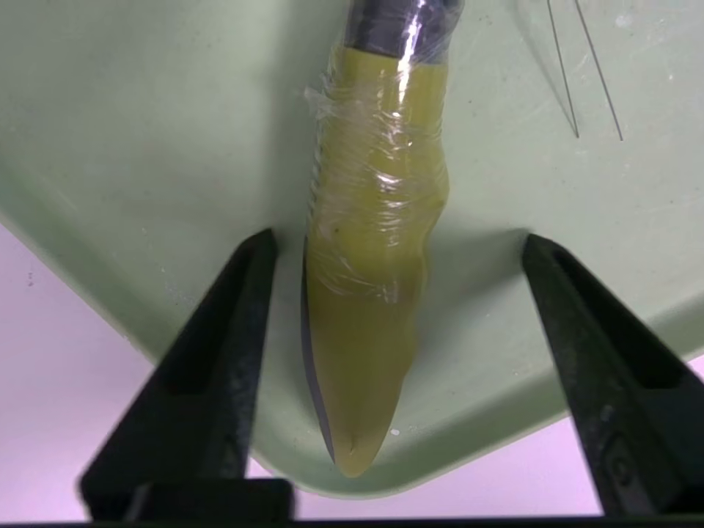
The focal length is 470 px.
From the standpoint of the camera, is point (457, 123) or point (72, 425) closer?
point (457, 123)

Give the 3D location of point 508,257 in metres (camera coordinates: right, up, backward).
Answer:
(0.043, 0.002, -0.127)

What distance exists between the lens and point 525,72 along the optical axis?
0.107m

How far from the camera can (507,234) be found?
12.4 cm

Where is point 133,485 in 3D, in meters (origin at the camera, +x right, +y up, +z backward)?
(-0.030, -0.031, -0.065)

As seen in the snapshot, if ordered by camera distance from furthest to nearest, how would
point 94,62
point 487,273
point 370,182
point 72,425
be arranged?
point 72,425
point 487,273
point 94,62
point 370,182

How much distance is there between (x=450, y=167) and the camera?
0.385 feet

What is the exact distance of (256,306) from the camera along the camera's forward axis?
0.354 feet

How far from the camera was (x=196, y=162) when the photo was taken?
0.390ft

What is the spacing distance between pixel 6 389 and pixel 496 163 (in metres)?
0.166

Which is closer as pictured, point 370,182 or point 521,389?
point 370,182

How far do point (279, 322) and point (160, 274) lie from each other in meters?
0.035

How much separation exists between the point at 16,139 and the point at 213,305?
0.068 metres

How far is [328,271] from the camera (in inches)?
3.91

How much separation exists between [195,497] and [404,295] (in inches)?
2.28

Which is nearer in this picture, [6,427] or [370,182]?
[370,182]

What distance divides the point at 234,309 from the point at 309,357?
0.084 ft

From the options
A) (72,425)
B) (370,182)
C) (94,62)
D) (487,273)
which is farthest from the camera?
(72,425)

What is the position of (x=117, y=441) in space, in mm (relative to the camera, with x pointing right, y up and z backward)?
(-35, -27, -71)

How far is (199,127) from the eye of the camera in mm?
115

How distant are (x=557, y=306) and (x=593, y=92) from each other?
5.1 cm

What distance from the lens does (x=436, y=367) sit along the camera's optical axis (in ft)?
0.472

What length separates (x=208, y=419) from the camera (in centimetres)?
7.5
